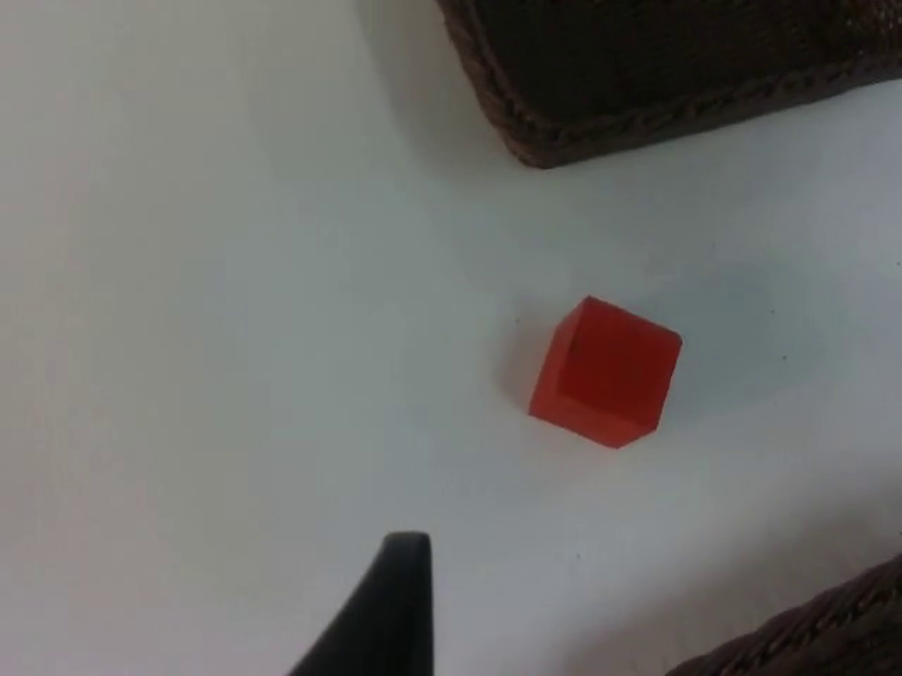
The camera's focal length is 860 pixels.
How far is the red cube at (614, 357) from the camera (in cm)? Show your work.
Actual size ≈ 6.4 cm
Edges: (585, 436), (631, 313)
Size in the image = √((631 − 585)² + (436 − 313)²) = 131 px
Depth = focal length × actual size / size in the image = 860 × 6.4 / 131 = 42.0 cm
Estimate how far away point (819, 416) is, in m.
0.450
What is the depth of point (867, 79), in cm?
43.8
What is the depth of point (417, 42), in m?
0.474
